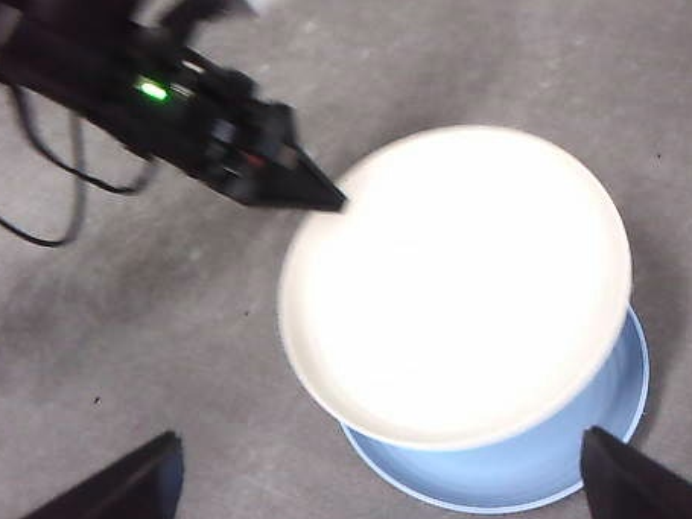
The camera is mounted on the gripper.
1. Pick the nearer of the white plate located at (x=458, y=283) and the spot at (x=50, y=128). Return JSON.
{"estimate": "white plate located at (x=458, y=283)"}
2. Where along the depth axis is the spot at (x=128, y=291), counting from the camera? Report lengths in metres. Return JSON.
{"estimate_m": 0.554}
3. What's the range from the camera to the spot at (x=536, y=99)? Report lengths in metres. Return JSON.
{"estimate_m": 0.591}
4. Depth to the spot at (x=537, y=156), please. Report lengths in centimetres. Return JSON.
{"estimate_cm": 39.2}
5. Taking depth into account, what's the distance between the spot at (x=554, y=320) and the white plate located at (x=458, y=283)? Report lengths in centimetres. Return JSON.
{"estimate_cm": 6.0}
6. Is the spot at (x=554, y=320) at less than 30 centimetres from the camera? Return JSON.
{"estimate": false}
